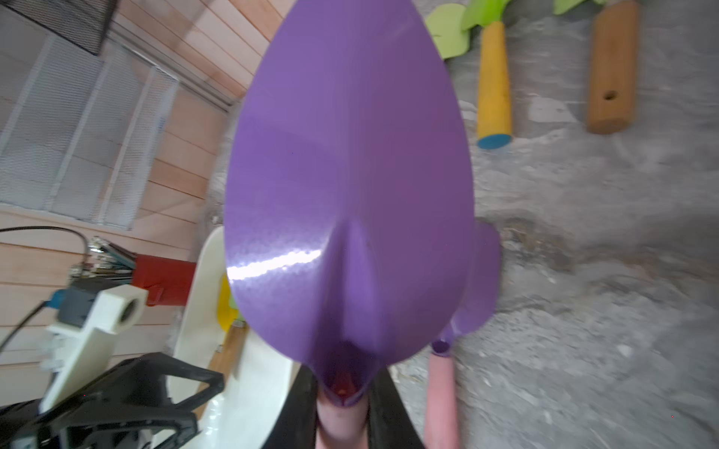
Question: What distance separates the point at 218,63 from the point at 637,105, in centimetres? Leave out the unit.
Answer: 72.4

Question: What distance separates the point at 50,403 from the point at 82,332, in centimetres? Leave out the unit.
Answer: 4.1

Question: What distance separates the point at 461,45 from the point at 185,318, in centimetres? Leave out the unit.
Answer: 46.5

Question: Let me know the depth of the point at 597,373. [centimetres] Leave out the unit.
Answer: 15.2

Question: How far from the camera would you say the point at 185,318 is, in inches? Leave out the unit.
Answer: 14.0

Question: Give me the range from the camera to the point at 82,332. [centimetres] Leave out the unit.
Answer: 18.6

